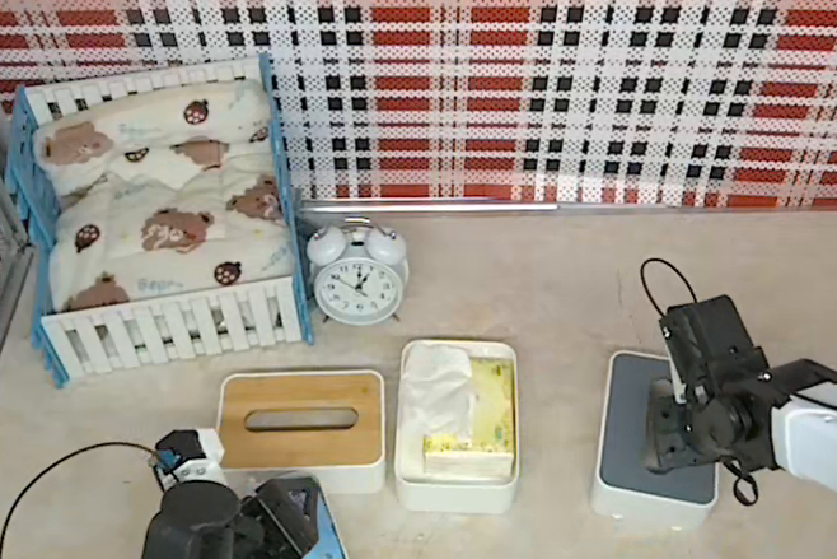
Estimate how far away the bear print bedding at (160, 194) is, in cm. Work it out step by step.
Opposite edges: (144, 96), (177, 293)
Actual span ≈ 24.0 cm
Span in pixels = √((177 - 144)² + (293 - 96)²) = 200 px
Focal length ≈ 930 px
Distance from the camera = focal length × actual span / span in pixels = 930 × 24.0 / 200 = 111.6 cm
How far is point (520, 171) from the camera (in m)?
1.263
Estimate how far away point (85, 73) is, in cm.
114.3
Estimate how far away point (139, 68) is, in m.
1.132
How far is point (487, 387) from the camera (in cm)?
99.6
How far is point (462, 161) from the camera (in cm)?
125.5
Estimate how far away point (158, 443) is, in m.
0.788
